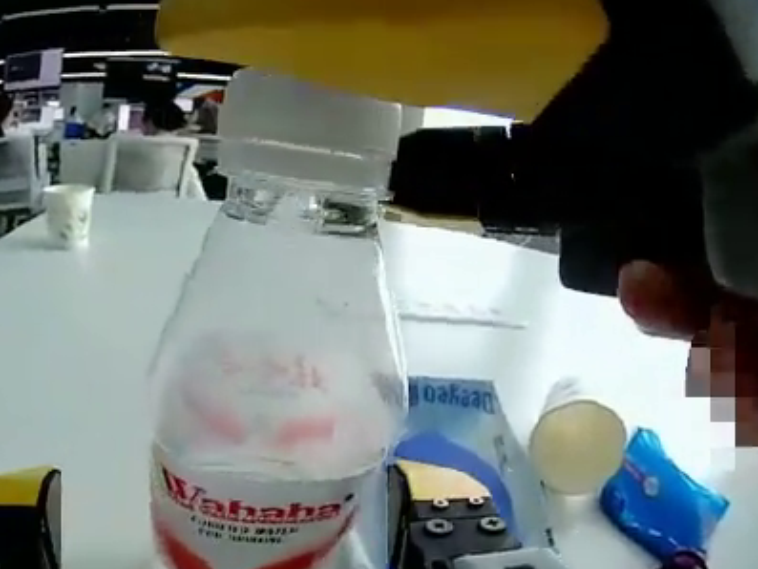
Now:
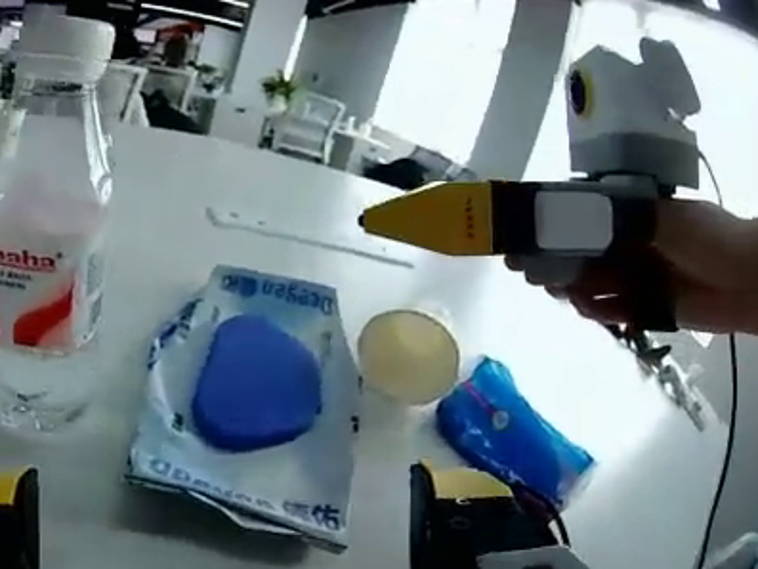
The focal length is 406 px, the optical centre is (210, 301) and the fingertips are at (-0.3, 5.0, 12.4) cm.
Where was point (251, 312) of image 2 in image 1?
[417, 426]
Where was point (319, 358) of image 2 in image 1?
[498, 468]
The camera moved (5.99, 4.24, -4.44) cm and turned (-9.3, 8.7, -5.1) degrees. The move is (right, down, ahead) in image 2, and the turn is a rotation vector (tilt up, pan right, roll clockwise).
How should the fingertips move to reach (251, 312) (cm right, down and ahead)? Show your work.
In image 1: (417, 426)
Lens distortion: too large to triangulate
Estimated depth ≈ 29.5 cm
Right of the camera = (x - centre x) × depth / focal length = (251 - 210) × 29.5 / 406 = 3.0 cm
Down from the camera = (y - centre y) × depth / focal length = (312 - 301) × 29.5 / 406 = 0.8 cm
Offset = (right, down, depth) - fingertips = (3.0, 0.8, 29.5) - (-0.3, 5.0, 12.4) = (3.3, -4.2, 17.1) cm
Between the fingers? no
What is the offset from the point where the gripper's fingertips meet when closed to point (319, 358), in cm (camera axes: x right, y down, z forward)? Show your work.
In image 1: (498, 468)
Lens distortion: too large to triangulate
Estimated depth ≈ 26.6 cm
Right of the camera ≈ 7.4 cm
Down from the camera ≈ 3.8 cm
Offset = (right, down, depth) - fingertips = (7.4, 3.8, 26.6) - (-0.3, 5.0, 12.4) = (7.7, -1.2, 14.2) cm
Between the fingers? no
